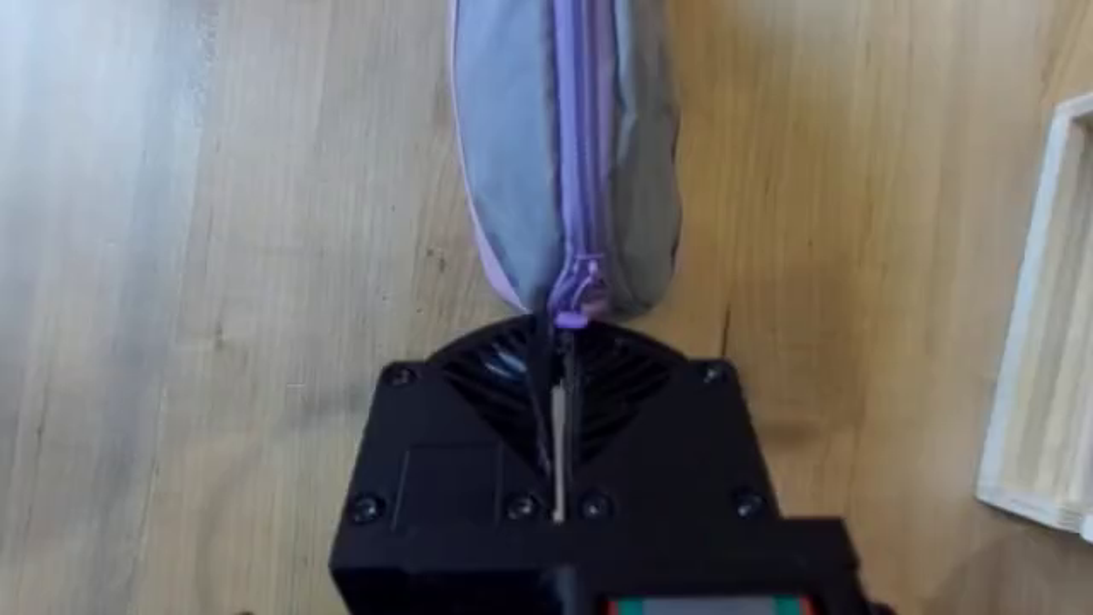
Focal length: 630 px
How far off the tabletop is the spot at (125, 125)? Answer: Around 0.0 centimeters
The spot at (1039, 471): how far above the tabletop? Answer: Around 1.5 centimeters
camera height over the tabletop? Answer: Around 26.7 centimeters
